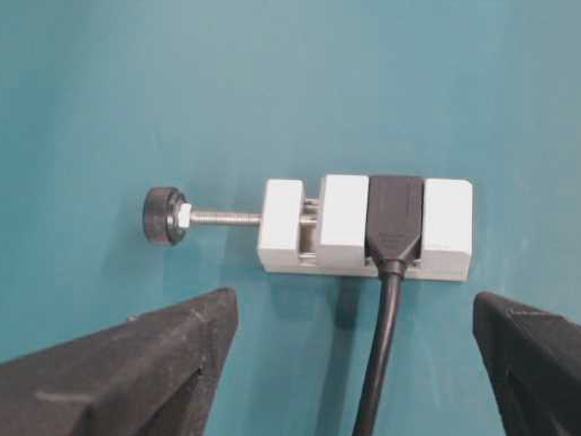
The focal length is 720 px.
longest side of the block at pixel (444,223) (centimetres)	3
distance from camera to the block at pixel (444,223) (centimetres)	21
